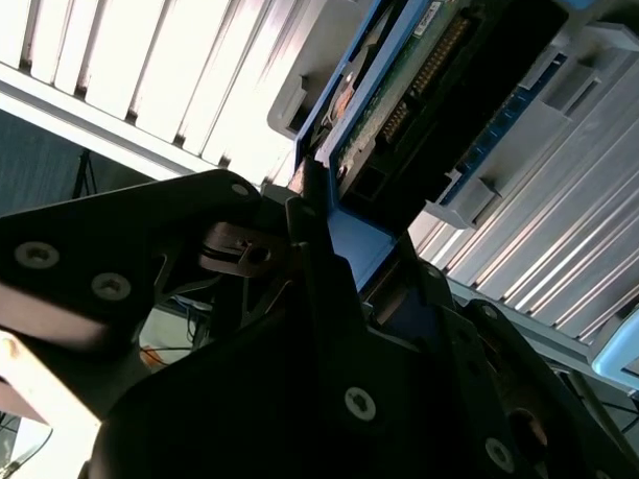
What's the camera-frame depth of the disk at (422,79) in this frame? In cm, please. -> approx. 11.0 cm
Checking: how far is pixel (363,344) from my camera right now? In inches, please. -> approx. 3.0 in
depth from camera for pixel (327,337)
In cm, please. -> approx. 7.4 cm
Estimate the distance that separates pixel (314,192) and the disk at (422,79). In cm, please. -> approx. 4.5 cm
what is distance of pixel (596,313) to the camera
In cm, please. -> approx. 45.1 cm
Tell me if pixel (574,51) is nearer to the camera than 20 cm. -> nope
